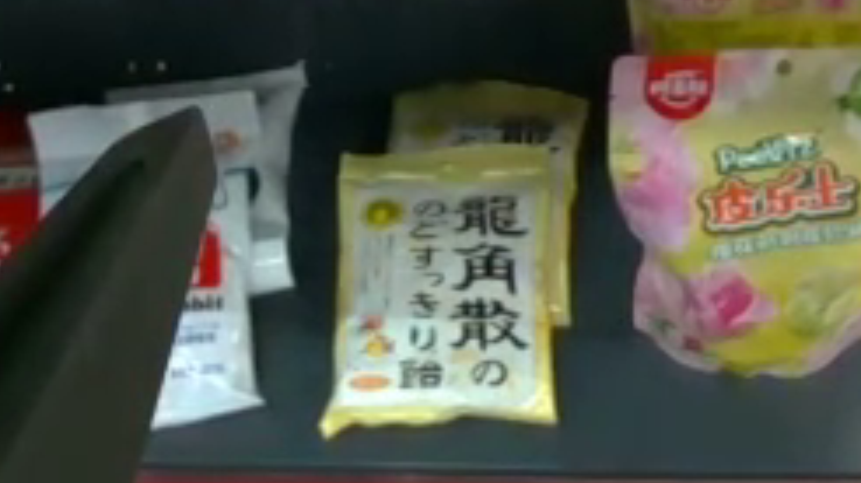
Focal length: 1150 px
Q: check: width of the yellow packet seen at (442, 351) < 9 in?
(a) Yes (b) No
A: (a) Yes
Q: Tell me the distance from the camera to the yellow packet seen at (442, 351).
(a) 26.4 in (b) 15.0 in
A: (a) 26.4 in
